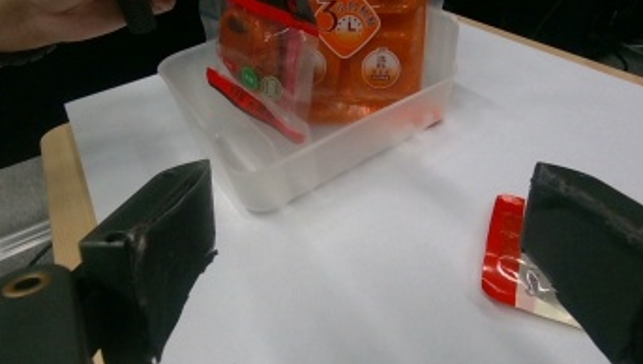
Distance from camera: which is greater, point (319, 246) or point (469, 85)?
point (469, 85)

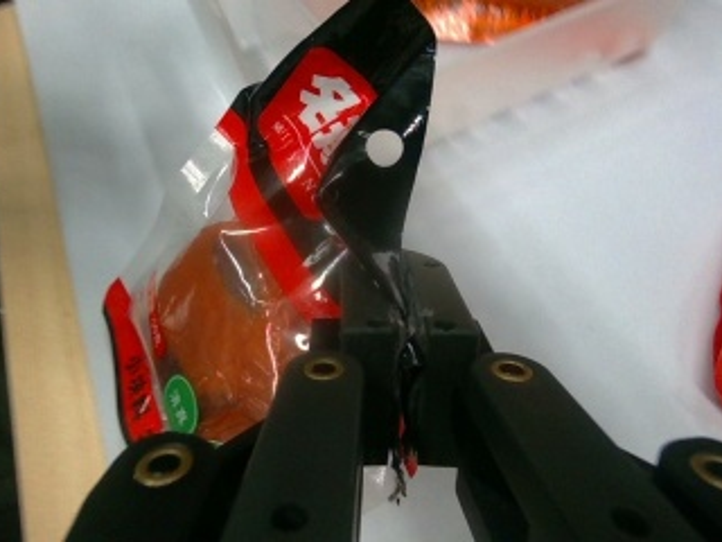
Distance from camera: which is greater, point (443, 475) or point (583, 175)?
point (583, 175)

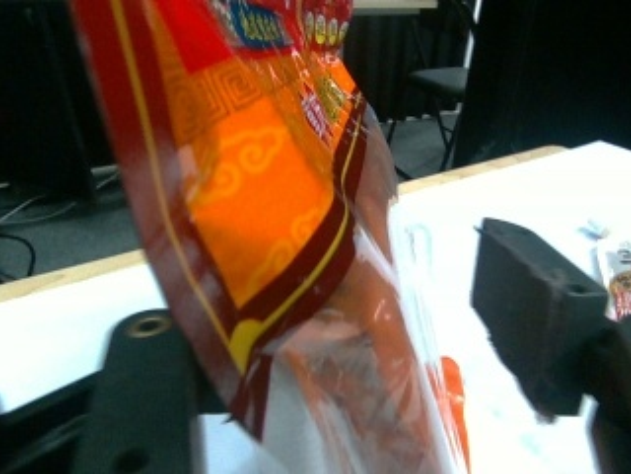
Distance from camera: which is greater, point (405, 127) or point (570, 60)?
point (405, 127)

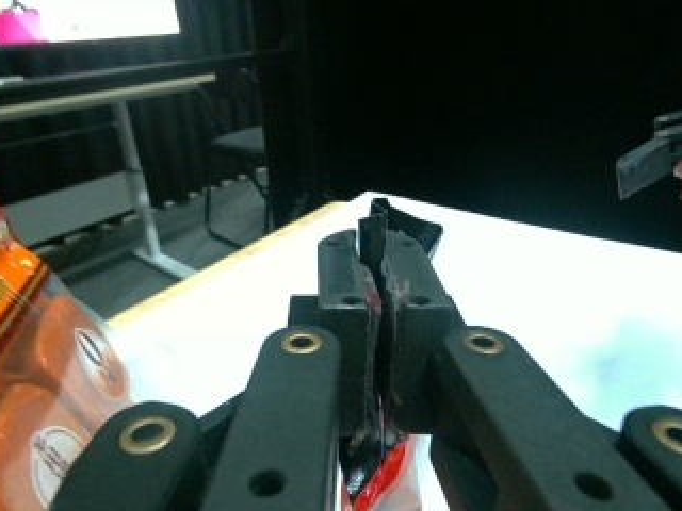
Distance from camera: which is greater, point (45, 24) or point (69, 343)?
point (45, 24)

